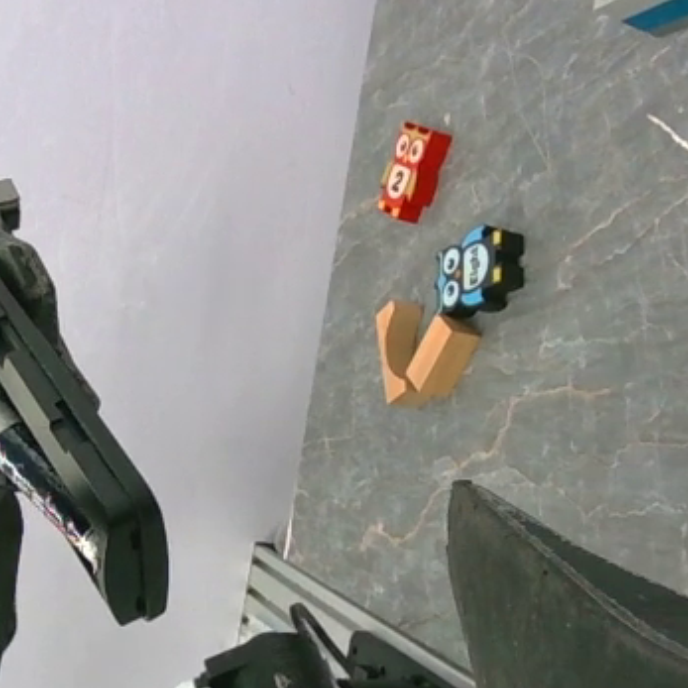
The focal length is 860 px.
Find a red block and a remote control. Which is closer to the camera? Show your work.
Red block: at (415, 167), depth ≈ 63.8 cm
Remote control: at (119, 534), depth ≈ 14.1 cm
Compare the depths: 14.1 < 63.8
Closer: remote control
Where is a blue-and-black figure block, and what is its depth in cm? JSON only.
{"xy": [476, 266], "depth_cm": 54.9}
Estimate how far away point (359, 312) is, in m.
0.720
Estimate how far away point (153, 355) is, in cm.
77.3
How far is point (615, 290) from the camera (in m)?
0.464
